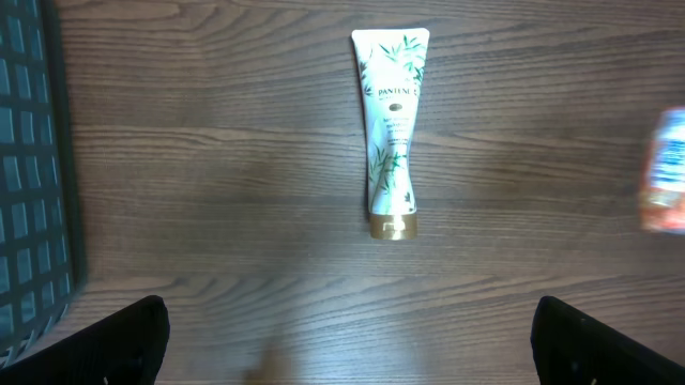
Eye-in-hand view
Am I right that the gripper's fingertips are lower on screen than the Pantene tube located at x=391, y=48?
yes
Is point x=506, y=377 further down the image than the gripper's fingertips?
yes
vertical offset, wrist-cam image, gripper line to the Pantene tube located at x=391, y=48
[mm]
up by 50 millimetres
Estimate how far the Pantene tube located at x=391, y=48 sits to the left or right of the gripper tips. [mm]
right by 48 millimetres
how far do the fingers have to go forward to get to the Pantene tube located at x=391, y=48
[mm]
302 millimetres
